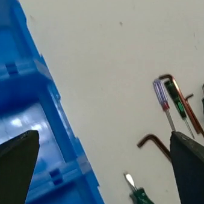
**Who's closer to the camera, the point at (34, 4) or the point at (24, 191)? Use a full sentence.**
Comparing the point at (34, 4) and the point at (24, 191), the smaller distance from the camera belongs to the point at (24, 191).

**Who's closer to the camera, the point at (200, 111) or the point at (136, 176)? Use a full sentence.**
Comparing the point at (200, 111) and the point at (136, 176), the smaller distance from the camera belongs to the point at (136, 176).

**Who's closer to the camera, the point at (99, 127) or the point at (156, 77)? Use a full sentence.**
Comparing the point at (99, 127) and the point at (156, 77), the smaller distance from the camera belongs to the point at (99, 127).

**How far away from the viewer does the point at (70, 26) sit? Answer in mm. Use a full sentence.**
From the viewpoint of this photo, the point at (70, 26) is 510 mm away.

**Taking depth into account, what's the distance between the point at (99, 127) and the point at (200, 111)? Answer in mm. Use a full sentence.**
A straight line from the point at (99, 127) to the point at (200, 111) would be 271 mm long.

